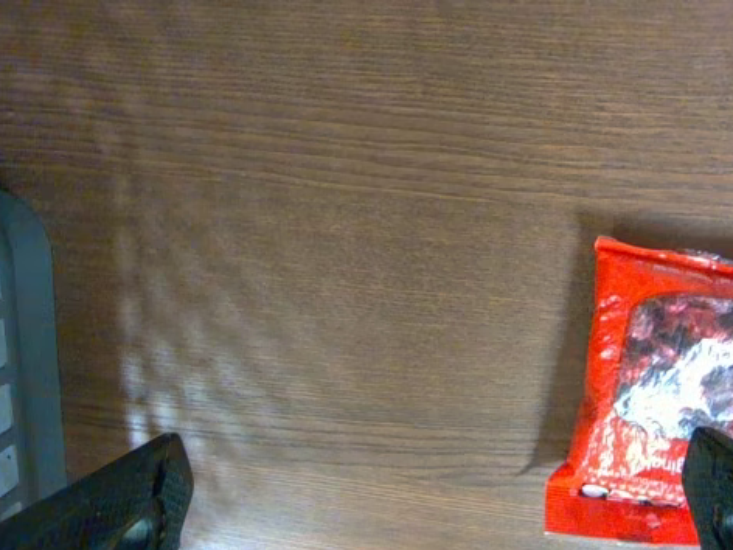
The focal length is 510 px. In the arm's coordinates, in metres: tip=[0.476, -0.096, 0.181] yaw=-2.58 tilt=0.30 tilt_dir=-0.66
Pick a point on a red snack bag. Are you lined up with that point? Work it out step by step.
Red snack bag: at (704, 317)
Where the gripper would land: (476, 283)
Gap right in the picture ≈ 0.111 m
Gap up in the picture ≈ -0.009 m
Picture right, in the arm's axes = (cos(yaw), sin(yaw)) = (cos(-2.58), sin(-2.58)) = (-0.846, -0.533)
Picture up, in the arm's axes = (-sin(yaw), cos(yaw)) = (0.533, -0.846)
Move = gap right × picture right + gap up × picture up = 0.111 × (-0.846, -0.533) + (-0.009) × (0.533, -0.846) = (-0.099, -0.052) m
New position = tip + move = (0.476, -0.096) + (-0.099, -0.052) = (0.377, -0.148) m
Length of the move = √((-0.099)² + (-0.052)²) = 0.112 m
Lined up (within 0.02 m)? 0.112 ≥ 0.02, so no
